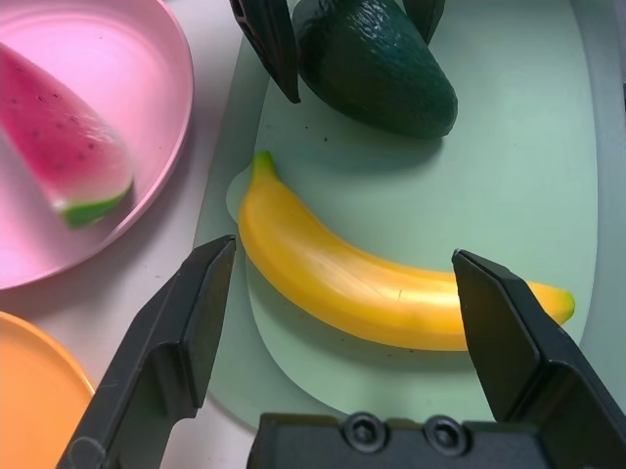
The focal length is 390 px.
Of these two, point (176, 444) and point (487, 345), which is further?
point (176, 444)

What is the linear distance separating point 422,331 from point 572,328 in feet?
0.259

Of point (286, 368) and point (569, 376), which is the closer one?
point (569, 376)

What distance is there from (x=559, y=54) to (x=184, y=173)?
0.222m

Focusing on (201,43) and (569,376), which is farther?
(201,43)

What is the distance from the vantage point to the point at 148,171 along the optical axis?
0.695 ft

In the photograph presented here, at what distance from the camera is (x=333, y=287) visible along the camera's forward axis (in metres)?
0.160

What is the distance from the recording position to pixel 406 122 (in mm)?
189

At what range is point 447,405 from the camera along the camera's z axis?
0.172 metres

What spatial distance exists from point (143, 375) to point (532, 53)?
25.1 cm

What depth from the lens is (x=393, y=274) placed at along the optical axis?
163 millimetres

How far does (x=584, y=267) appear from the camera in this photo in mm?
185

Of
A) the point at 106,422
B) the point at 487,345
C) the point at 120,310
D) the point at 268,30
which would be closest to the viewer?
the point at 106,422

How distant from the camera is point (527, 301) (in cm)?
9.1

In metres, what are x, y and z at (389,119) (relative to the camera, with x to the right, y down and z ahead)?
(0.038, -0.058, 0.191)

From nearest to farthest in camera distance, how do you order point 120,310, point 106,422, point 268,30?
point 106,422 → point 268,30 → point 120,310

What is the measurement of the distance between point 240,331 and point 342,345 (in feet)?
0.167

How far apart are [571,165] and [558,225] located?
0.034 m

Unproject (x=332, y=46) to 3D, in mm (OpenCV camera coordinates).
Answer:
(9, -89, 178)

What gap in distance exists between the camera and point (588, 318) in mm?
178

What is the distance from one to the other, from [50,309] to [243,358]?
0.352ft

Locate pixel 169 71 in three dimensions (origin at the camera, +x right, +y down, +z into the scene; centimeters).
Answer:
(-8.5, -9.8, 22.6)

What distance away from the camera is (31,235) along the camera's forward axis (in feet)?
0.678
